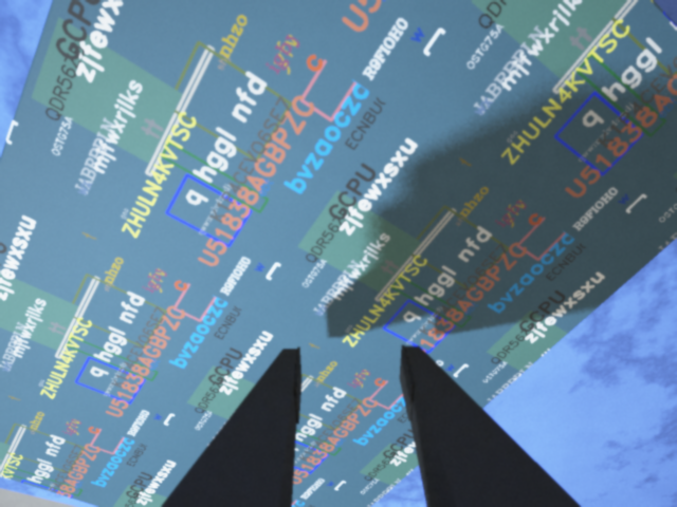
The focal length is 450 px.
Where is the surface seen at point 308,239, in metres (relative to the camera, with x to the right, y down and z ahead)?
(-0.009, -0.004, 0.131)

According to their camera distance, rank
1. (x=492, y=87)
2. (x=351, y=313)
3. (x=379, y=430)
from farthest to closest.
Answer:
(x=379, y=430), (x=351, y=313), (x=492, y=87)

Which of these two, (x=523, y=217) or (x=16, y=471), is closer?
(x=523, y=217)

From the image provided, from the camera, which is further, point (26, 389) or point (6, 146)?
point (26, 389)

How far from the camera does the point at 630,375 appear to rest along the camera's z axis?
202 millimetres

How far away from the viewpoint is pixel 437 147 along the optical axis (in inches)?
4.69

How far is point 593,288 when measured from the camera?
0.14 metres

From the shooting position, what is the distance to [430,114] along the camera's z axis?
0.12m

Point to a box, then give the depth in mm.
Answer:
[311, 220], 128 mm

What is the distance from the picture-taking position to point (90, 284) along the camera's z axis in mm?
136

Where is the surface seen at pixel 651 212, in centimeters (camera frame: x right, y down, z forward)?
(9.0, -1.2, 13.1)

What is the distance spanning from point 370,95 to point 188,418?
0.424 feet

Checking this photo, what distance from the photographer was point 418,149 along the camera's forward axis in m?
0.12

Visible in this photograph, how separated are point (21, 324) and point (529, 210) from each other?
15.9 centimetres

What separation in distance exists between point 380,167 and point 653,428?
0.670ft

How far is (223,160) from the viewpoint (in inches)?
4.68

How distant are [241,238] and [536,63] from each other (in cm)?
8.9

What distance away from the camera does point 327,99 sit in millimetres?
112
